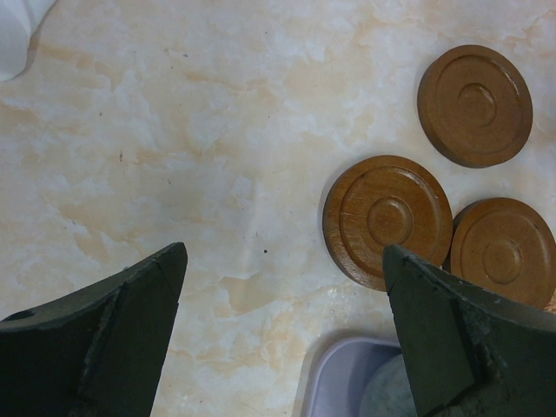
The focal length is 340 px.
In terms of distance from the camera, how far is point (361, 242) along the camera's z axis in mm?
266

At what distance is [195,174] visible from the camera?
0.253 meters

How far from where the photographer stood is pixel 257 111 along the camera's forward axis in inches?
10.47

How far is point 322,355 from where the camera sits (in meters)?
0.252

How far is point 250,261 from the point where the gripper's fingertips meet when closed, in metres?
0.111

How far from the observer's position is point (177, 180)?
25.0 centimetres

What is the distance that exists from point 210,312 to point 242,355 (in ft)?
0.131

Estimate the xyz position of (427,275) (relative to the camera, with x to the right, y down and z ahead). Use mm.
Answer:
(45, 21, 104)

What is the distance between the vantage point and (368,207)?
0.886ft

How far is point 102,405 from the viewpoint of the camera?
0.084 metres

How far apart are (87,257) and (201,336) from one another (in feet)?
0.319

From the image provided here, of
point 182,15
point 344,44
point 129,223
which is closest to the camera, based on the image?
point 129,223

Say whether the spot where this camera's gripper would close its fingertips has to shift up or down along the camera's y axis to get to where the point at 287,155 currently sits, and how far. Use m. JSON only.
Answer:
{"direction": "up", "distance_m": 0.062}

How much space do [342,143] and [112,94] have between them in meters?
0.179

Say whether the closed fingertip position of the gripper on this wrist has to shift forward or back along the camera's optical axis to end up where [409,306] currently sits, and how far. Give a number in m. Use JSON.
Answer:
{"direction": "back", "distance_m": 0.033}

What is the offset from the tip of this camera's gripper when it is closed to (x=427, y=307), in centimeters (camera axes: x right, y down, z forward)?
(4.3, 1.1, -4.8)

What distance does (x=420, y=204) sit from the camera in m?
0.278

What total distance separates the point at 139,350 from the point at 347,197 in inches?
7.68

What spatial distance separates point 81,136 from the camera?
0.784 feet

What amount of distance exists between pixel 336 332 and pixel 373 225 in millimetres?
89

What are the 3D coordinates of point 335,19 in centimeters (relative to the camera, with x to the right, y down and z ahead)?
(4.5, -16.1, 28.6)

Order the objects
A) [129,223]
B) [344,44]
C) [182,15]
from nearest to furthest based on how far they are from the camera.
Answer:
[129,223], [182,15], [344,44]

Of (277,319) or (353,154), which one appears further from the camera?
(353,154)

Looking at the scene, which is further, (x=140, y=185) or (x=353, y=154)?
(x=353, y=154)

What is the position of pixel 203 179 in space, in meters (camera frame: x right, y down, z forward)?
(-0.059, -0.022, 0.253)

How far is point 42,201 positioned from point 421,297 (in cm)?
24.5
